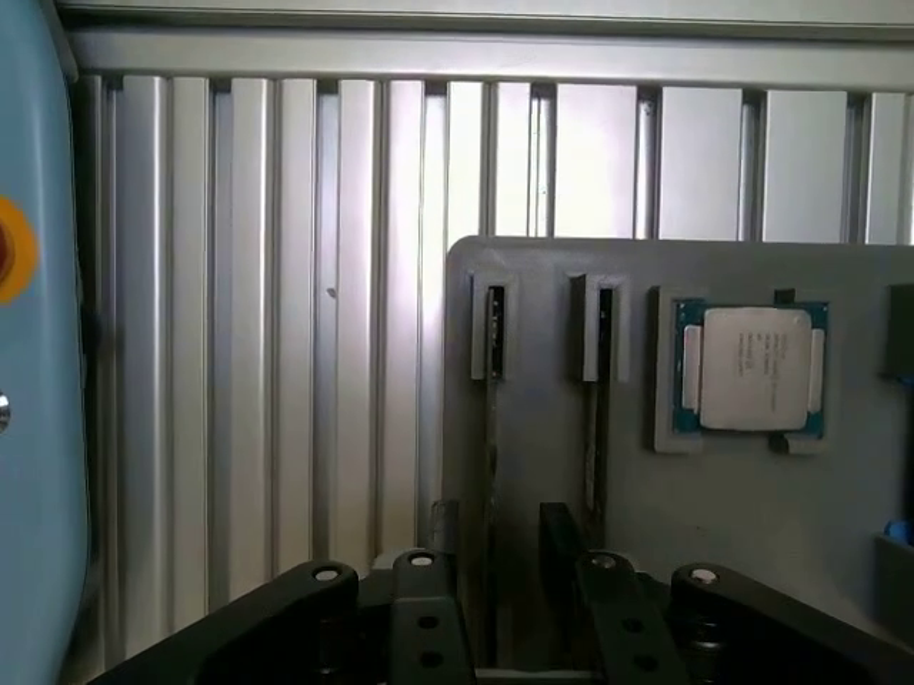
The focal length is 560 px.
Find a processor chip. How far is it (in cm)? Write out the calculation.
Location: (757, 348)
Endpoints: (754, 429), (758, 307)
Apparent size = √((758 − 754)² + (429 − 307)²) = 122 px
True size ≈ 4.2 cm
Distance = focal length × true size ÷ apparent size = 560 × 4.2 ÷ 122 = 19.3 cm
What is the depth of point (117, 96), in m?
0.210
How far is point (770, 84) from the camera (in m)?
0.209
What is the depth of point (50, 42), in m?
0.171
